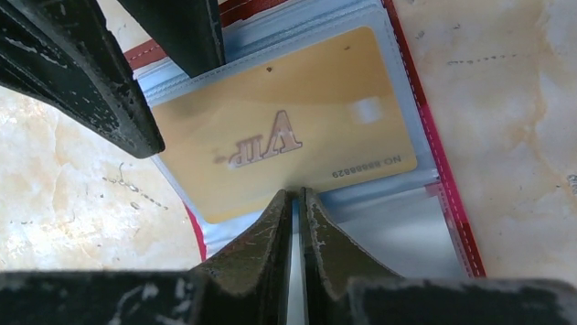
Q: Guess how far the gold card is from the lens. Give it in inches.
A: I'd estimate 5.2 inches.
